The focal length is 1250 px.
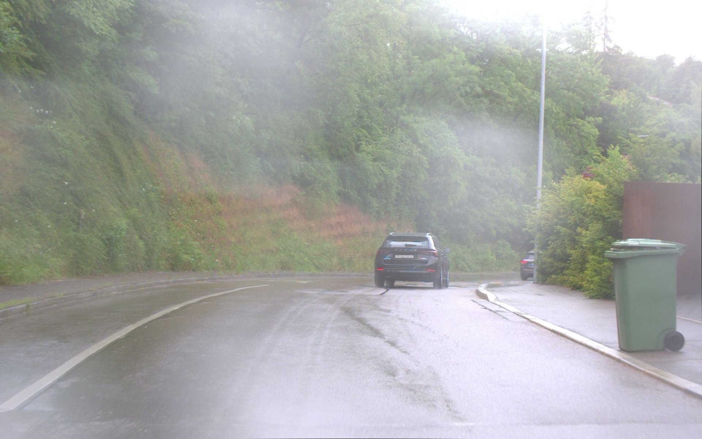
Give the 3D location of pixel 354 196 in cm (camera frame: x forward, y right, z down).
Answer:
(5981, 30, -89)

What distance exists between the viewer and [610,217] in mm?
22225

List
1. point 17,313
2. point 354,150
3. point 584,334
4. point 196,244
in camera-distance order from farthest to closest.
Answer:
point 354,150
point 196,244
point 17,313
point 584,334

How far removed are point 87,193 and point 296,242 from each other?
70.1ft

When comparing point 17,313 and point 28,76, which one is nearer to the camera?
point 17,313

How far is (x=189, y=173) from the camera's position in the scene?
40905 millimetres

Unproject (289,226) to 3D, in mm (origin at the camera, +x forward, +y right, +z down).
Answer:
(49886, -2376, 460)

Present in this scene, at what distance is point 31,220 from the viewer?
24.1m

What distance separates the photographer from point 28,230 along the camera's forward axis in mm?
24232

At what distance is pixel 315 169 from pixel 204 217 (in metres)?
15.9

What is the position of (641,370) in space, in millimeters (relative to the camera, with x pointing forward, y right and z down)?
(11399, 2666, 1406)

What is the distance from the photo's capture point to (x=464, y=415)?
29.0ft

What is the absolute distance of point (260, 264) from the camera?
43.4 meters

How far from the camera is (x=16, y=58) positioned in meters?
25.8

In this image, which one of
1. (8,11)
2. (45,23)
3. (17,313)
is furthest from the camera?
(45,23)

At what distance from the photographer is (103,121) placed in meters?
33.8

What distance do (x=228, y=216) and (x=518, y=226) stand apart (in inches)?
1543

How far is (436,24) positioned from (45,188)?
44884 mm

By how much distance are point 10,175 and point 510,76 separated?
2302 inches

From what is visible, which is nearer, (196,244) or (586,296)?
(586,296)

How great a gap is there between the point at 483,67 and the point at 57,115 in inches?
1744

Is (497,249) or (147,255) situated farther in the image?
(497,249)

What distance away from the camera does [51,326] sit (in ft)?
48.3
